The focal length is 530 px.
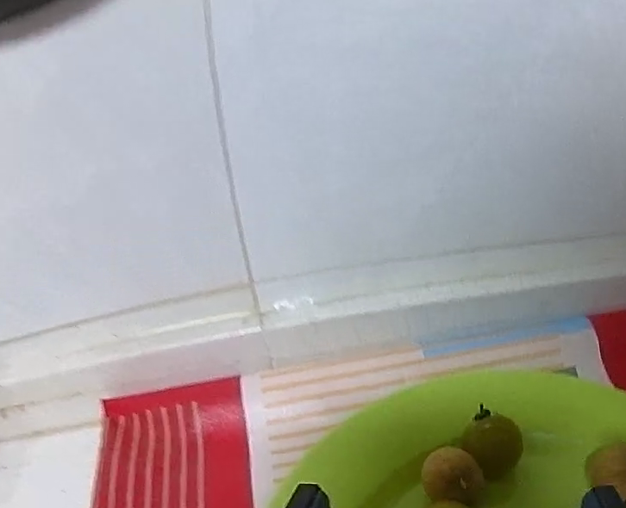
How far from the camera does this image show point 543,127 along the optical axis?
0.812 feet

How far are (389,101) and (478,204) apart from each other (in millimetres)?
75

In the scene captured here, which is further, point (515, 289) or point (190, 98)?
point (515, 289)

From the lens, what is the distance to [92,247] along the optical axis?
26.4 cm

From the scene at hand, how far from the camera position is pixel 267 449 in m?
0.251

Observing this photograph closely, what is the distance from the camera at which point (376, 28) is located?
0.223 meters

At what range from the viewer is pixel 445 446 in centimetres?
22.4

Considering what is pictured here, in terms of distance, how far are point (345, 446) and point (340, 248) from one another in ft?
0.334

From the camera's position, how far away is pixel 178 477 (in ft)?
0.790

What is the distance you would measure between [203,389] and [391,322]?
4.32 inches

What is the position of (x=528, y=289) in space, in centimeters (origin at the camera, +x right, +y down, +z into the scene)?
(11.9, 1.8, 27.8)

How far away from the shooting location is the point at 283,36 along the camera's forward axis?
0.223 meters

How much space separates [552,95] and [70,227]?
250 mm

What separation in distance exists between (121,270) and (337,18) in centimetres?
16.2

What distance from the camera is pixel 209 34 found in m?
0.220

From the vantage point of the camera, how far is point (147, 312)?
284mm

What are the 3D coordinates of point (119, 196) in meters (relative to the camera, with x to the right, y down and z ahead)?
(-0.097, -0.031, 0.252)

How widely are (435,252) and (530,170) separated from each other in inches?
2.66

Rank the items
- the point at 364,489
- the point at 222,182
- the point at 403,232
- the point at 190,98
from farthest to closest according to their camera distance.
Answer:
the point at 403,232 > the point at 222,182 > the point at 190,98 > the point at 364,489

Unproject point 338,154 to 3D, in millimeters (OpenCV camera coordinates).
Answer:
(11, -48, 252)

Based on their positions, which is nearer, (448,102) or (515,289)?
(448,102)

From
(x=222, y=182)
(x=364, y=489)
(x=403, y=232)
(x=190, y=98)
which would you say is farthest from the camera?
(x=403, y=232)

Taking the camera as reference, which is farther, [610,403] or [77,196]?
[77,196]
